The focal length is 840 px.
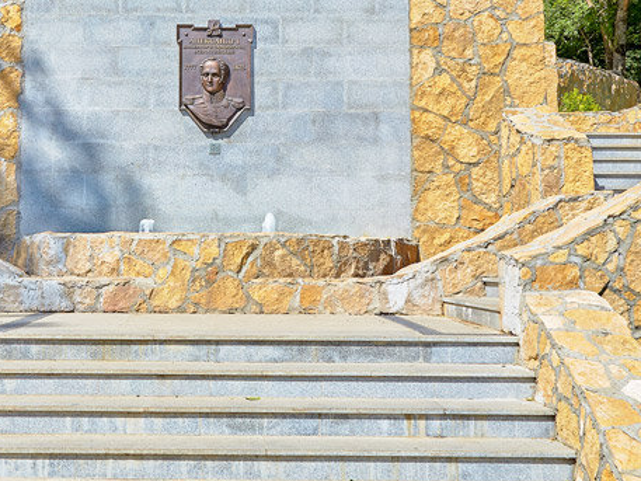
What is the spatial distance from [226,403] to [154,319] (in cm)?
193

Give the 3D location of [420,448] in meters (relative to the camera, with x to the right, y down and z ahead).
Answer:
(0.49, 1.06, 4.55)

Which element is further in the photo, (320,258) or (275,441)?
(320,258)

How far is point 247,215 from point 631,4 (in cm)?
1532

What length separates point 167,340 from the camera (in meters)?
5.25

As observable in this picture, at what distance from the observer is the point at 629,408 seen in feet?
14.6

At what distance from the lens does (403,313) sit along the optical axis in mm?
7133

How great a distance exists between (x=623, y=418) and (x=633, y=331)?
1.49m

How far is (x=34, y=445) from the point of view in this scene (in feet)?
14.1

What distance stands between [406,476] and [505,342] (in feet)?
4.34

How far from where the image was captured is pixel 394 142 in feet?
31.7

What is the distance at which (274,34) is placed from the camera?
30.8 ft

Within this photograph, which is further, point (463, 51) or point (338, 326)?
point (463, 51)

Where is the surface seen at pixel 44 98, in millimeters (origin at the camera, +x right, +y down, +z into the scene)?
(-3181, -1621, 9226)

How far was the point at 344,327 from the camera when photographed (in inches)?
239

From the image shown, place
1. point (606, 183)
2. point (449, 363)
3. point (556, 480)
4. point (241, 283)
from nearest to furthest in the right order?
1. point (556, 480)
2. point (449, 363)
3. point (241, 283)
4. point (606, 183)

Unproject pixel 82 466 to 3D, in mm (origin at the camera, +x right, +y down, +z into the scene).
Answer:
(-1216, 1142, 4262)

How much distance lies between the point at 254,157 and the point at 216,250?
2.46 meters

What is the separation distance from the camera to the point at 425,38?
31.9 ft

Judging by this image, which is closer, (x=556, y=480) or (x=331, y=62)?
(x=556, y=480)

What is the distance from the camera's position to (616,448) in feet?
13.9

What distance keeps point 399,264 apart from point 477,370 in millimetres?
2802

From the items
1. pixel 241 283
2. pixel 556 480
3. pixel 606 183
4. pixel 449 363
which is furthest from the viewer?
pixel 606 183
